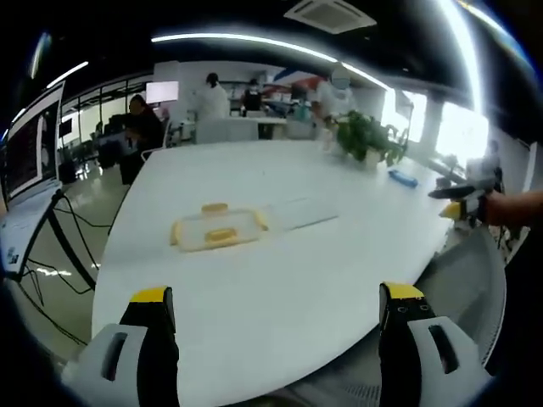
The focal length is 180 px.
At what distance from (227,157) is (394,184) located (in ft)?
2.698

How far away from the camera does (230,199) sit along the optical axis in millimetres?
476

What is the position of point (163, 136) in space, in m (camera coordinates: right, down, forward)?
(-1.339, -0.796, 1.710)

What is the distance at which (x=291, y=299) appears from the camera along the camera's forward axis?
240 mm

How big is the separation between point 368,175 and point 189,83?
5066 millimetres

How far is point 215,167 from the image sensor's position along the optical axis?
681 millimetres

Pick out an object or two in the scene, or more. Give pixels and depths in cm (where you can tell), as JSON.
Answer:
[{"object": "clear flat lid", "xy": [297, 212]}, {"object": "clear plastic food container", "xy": [219, 227]}, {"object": "white desk", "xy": [279, 288], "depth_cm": 25.7}]

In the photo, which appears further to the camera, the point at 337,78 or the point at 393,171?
the point at 337,78

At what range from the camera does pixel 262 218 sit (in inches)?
15.63

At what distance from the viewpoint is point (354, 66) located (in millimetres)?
3646

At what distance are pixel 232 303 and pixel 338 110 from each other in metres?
1.844

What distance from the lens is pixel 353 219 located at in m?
0.445

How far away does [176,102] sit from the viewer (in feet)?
12.018

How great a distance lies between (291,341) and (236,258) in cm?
17.1

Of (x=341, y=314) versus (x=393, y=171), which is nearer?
(x=341, y=314)

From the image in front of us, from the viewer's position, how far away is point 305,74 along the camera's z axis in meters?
4.738

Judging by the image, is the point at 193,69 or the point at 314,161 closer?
the point at 314,161

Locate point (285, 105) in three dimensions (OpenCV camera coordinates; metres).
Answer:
(0.265, -2.954, 4.861)
